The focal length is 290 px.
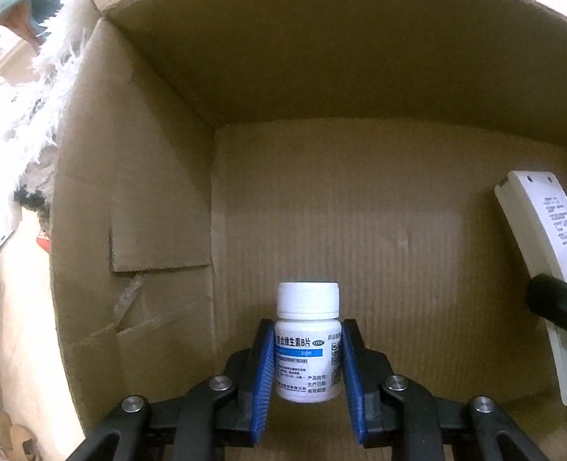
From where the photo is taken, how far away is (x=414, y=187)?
0.145 metres

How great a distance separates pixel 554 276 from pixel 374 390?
0.099 meters

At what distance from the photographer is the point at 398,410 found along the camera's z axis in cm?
6.3

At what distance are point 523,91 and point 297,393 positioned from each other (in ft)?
0.536

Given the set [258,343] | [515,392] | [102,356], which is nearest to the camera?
[102,356]

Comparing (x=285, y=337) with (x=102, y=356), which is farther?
(x=285, y=337)

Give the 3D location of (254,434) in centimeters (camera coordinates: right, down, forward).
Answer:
(-0.8, 5.1, 6.1)

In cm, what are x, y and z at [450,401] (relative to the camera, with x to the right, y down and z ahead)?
(4.6, 4.8, 6.3)

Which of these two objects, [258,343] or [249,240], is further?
[249,240]

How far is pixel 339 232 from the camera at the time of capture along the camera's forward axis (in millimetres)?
150

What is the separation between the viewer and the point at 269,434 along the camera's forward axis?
13.8 cm

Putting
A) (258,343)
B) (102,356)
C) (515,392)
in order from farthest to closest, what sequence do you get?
(515,392)
(258,343)
(102,356)

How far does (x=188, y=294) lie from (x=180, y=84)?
9.5 cm

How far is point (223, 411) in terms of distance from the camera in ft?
0.221

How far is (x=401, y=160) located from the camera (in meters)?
0.147

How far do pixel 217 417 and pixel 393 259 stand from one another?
0.115m

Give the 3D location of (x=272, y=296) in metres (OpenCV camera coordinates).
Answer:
(-0.006, 0.035, 0.152)

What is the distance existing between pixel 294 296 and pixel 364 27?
9.7 cm

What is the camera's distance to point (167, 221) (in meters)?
0.115

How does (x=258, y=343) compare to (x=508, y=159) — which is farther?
(x=508, y=159)

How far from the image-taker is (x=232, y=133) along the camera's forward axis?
0.160 m

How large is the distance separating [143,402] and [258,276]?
96mm

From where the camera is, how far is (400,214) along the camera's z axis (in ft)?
0.477
